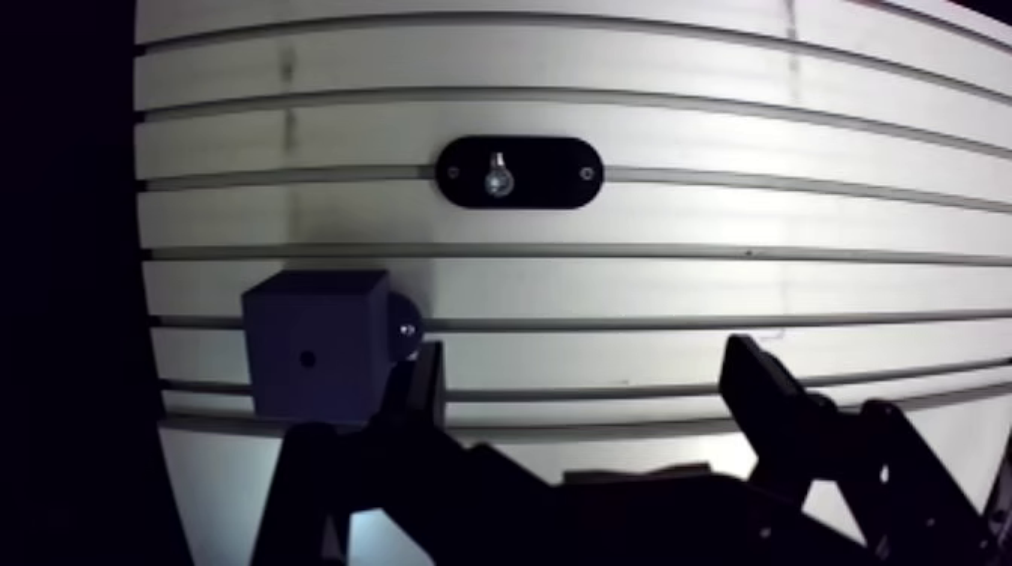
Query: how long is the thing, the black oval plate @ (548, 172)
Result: about 10.4 cm
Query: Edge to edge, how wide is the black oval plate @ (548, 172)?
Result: about 4.4 cm
